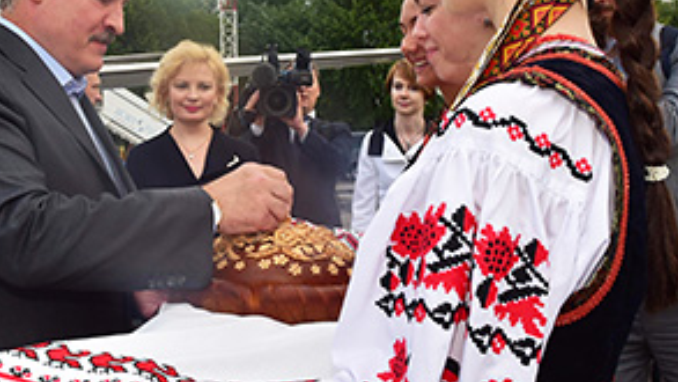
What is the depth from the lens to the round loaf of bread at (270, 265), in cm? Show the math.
Opposite edges: (213, 258), (349, 281)
Physical size across the line of sight ≈ 25.0 cm
Apparent size = √((349 − 213)² + (281 − 258)²) = 138 px
Focal length ≈ 920 px
Distance from the camera = focal length × physical size ÷ apparent size = 920 × 25.0 ÷ 138 = 166.7 cm
